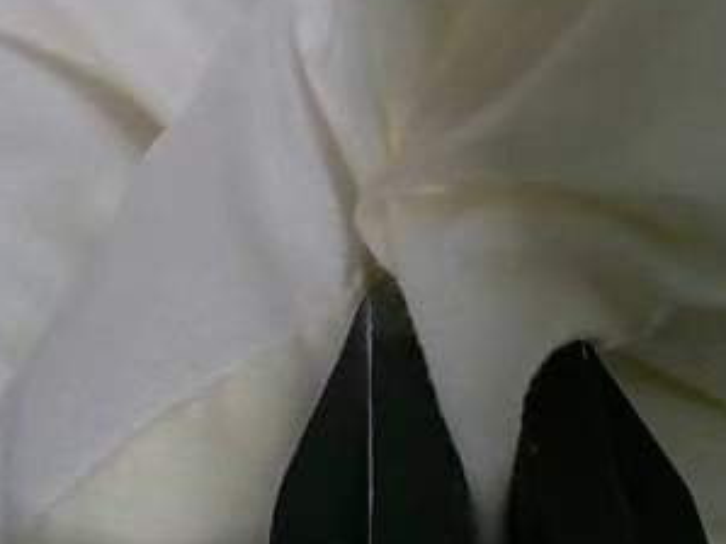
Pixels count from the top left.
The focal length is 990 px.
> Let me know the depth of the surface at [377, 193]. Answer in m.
0.09 m
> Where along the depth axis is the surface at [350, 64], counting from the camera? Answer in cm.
9 cm
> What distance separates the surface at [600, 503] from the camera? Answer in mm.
72 mm
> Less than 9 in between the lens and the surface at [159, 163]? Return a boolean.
true
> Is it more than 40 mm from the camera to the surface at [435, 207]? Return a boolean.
true
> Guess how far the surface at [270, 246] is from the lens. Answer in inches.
4 in
